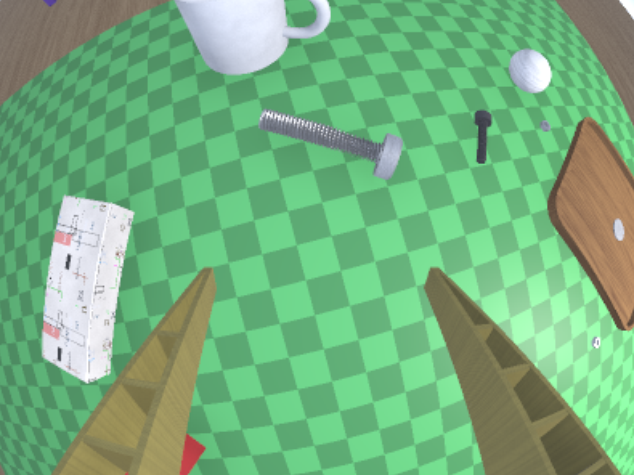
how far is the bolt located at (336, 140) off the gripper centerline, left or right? right: 1.7 cm
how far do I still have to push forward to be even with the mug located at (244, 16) 13.9 cm
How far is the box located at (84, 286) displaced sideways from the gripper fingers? left: 15.7 cm
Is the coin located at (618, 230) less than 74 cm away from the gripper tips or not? yes
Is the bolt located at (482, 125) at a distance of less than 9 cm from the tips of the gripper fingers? no
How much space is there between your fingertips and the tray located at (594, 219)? 28.9 cm
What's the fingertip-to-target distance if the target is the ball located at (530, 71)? 26.2 cm
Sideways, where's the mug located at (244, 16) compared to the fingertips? left: 4.2 cm
